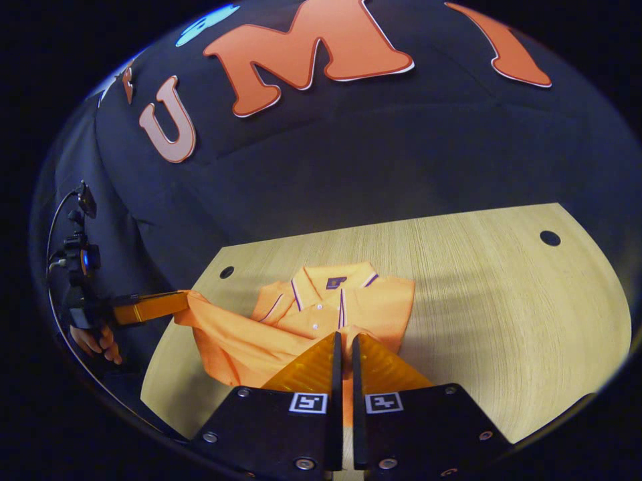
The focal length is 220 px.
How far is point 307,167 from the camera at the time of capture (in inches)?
17.25

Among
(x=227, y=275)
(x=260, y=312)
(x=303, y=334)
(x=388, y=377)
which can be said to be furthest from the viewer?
(x=227, y=275)

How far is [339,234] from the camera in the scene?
538 mm

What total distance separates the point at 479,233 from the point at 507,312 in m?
0.211

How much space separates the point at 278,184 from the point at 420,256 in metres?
0.364

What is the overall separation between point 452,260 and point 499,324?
0.163m

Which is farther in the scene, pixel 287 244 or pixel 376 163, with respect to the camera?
pixel 287 244

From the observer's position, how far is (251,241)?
0.687 metres

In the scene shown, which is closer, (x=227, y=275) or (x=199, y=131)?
(x=199, y=131)

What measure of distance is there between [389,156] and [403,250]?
21.2 centimetres

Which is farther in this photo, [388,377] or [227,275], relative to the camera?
[227,275]

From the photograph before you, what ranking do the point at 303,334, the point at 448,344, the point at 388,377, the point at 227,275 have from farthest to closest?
the point at 227,275, the point at 303,334, the point at 448,344, the point at 388,377

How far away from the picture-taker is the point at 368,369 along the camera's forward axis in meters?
0.090

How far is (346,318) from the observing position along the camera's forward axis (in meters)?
0.307

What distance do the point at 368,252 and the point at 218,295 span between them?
39.1cm

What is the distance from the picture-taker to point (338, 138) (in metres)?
0.369

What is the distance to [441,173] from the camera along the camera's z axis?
0.363 metres

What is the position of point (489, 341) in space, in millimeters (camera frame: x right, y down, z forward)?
(213, 148, 183)

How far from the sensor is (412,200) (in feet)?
1.437

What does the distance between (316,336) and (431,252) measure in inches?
10.51

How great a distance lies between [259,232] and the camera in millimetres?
642

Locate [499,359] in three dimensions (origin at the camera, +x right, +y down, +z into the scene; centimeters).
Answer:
(21.5, 16.7, 15.4)

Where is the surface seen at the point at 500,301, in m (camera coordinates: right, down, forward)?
(0.259, 0.101, 0.219)
